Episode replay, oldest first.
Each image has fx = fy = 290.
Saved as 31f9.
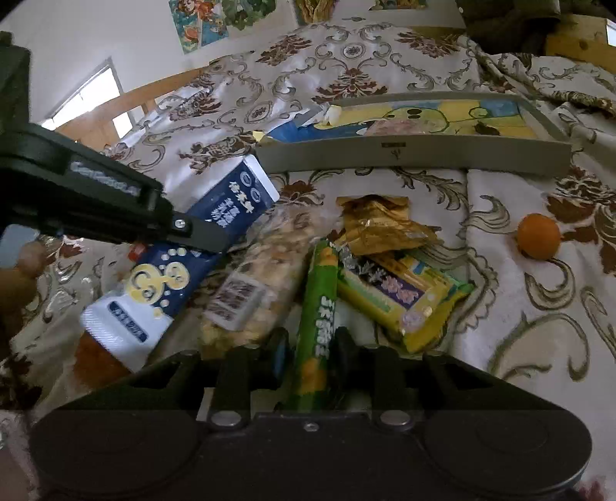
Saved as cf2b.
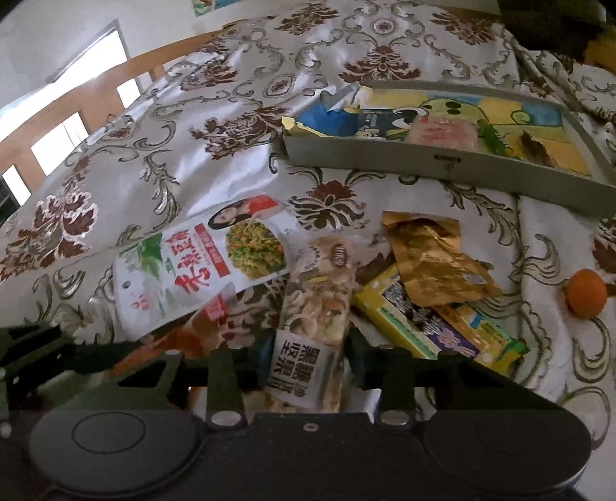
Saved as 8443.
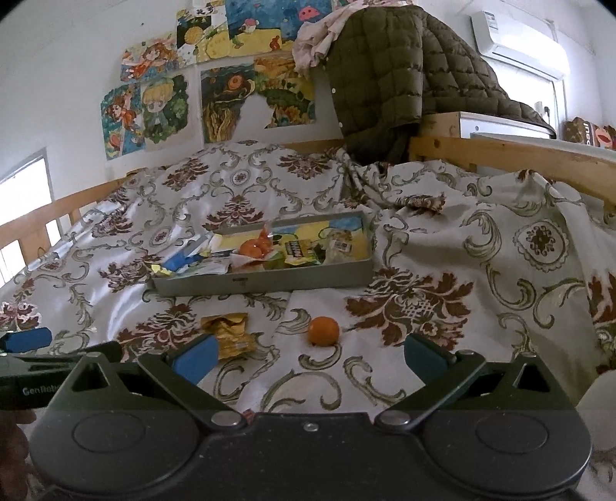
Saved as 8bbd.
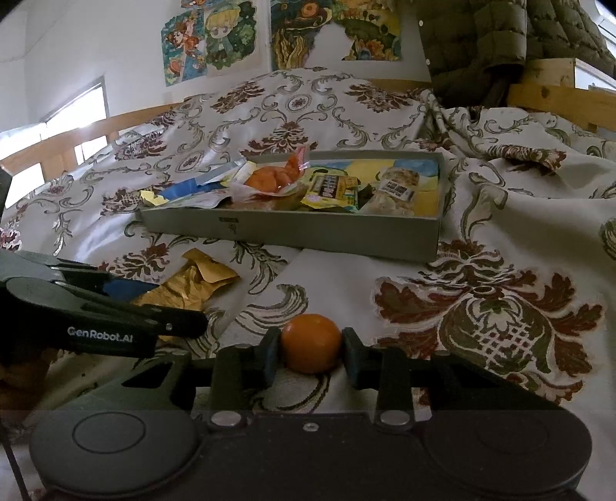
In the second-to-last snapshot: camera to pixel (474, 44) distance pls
Its depth is about 43 in.
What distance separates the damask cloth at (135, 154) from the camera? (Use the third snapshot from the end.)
I'd say 12 in.
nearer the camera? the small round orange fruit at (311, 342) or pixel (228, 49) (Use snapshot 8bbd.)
The small round orange fruit at (311, 342) is nearer the lens.
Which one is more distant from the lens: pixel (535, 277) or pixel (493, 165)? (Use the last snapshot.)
It would be pixel (493, 165).
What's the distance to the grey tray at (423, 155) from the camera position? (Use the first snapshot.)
It's about 10 in away.
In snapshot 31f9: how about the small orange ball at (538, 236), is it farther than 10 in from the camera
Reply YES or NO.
NO
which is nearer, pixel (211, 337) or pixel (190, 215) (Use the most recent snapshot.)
It's pixel (211, 337).
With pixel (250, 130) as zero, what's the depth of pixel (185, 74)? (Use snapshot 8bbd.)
It's 17 in deeper.
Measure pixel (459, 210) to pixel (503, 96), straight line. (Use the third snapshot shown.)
Straight line: 27 in.
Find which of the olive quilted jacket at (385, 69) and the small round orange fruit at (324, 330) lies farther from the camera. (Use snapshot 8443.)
The olive quilted jacket, it's more distant.
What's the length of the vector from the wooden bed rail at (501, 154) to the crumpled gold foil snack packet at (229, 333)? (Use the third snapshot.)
I'd say 21 in.
